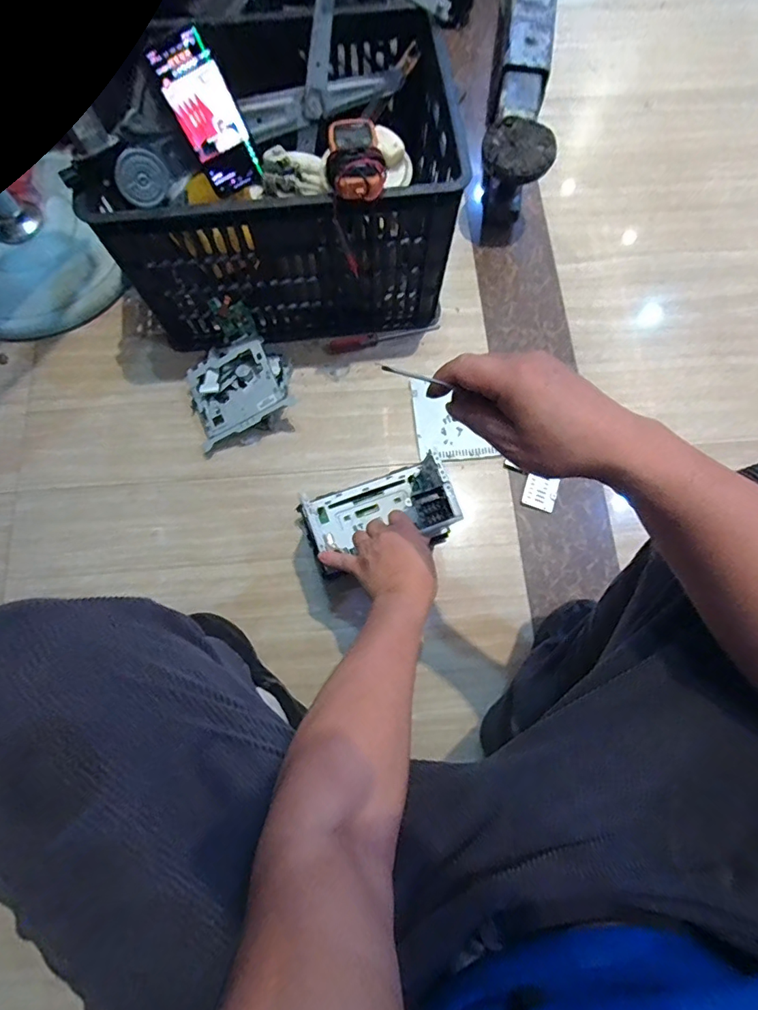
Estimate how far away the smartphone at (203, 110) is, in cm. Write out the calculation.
Edges: (168, 36), (243, 189)
Actual span parallel to the image plane ≈ 21.4 cm
Span in the image = √((243 − 168)² + (189 − 36)²) = 170 px
Focal length ≈ 480 px
Depth = focal length × actual span / span in the image = 480 × 21.4 / 170 = 60.4 cm
